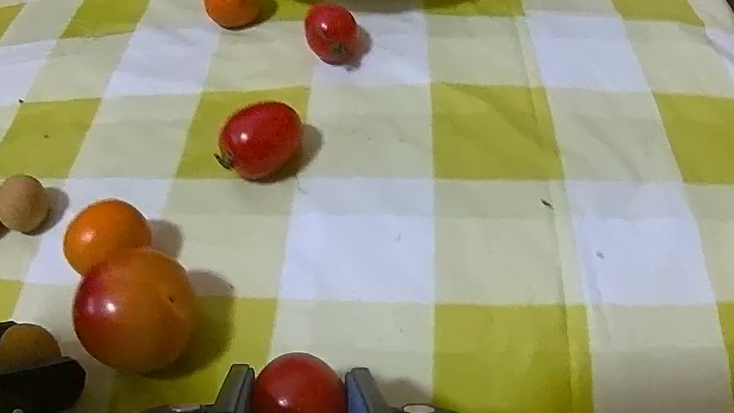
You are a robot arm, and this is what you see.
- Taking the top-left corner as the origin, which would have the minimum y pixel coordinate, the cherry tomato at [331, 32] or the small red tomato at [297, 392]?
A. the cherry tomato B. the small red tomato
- A
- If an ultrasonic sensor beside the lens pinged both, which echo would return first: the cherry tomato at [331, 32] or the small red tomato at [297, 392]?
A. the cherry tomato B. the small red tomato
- B
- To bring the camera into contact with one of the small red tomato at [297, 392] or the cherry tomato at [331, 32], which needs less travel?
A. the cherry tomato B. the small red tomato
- B
